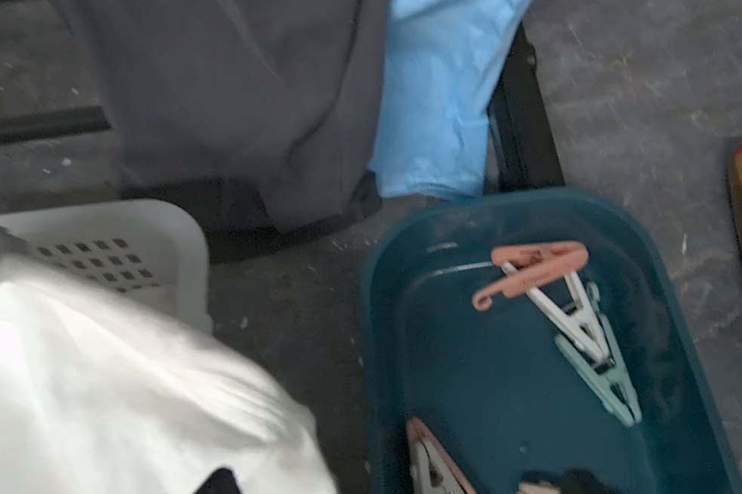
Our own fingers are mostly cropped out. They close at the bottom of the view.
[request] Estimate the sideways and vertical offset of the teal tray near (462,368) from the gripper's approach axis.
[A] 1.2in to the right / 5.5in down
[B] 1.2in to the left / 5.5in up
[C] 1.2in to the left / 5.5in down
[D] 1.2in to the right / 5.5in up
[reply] A
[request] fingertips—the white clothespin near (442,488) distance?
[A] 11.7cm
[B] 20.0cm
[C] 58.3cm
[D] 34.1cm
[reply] B
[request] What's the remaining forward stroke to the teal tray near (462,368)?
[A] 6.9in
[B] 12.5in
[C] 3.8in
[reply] A
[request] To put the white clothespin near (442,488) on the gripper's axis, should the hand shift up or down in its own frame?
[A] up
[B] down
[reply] B
